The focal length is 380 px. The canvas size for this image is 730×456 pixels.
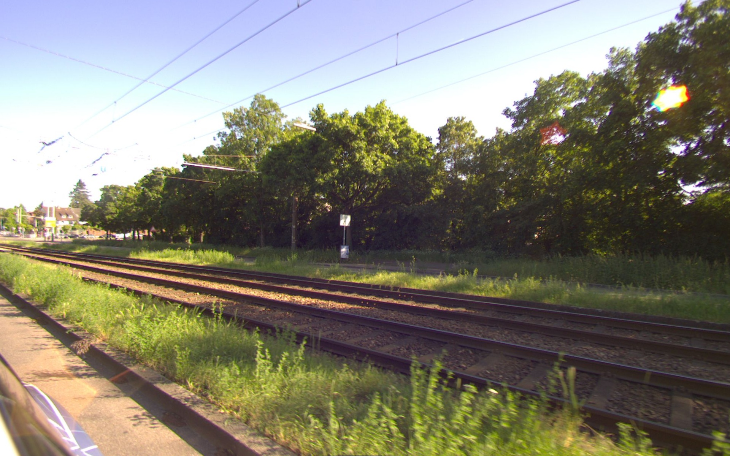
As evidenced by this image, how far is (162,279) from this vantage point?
46.8ft

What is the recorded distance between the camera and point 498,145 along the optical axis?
2755cm

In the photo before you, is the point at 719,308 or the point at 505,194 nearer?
the point at 719,308

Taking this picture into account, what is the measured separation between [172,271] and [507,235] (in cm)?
2194

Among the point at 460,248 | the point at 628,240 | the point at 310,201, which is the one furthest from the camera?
the point at 310,201

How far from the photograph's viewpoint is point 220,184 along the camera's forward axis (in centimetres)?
4007

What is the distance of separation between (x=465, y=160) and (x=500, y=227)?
18.9ft

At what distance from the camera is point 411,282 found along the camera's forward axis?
11135 mm

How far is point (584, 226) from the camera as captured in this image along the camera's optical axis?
2074 cm

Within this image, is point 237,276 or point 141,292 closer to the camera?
point 141,292

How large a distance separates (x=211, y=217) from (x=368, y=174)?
26.5 metres

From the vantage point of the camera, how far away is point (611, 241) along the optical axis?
20.1 meters

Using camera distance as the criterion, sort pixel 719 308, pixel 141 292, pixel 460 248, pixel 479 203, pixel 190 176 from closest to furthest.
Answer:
pixel 719 308, pixel 141 292, pixel 479 203, pixel 460 248, pixel 190 176

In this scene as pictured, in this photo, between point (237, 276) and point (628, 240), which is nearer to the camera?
point (237, 276)

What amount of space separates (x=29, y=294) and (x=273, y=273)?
7.75 metres

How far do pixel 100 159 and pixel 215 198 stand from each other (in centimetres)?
1686

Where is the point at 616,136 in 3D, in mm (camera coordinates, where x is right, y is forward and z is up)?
(12318, 18171, 4204)

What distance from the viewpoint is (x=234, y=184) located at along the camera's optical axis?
37758 millimetres

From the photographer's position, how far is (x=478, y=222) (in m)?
25.0

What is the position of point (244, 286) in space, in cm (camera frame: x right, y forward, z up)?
(-366, 1209, -185)

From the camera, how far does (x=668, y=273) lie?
13.3 m

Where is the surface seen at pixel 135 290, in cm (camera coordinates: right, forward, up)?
(-677, 1146, -186)

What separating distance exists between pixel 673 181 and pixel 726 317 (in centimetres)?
1359
